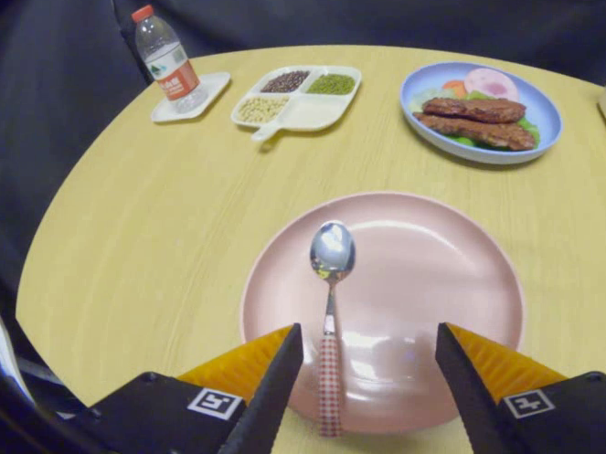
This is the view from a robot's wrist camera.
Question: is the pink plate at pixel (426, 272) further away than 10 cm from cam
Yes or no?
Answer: Yes

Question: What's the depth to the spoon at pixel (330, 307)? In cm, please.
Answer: 20.7 cm.

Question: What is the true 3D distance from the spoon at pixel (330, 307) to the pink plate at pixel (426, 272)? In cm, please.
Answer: I'd say 7.9 cm.

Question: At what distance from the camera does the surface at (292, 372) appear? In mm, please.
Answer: It's about 129 mm away.

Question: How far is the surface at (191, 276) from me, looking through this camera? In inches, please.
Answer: Estimated at 10.4 in.

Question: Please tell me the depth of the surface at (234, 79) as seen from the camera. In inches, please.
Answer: Depth: 18.5 in.

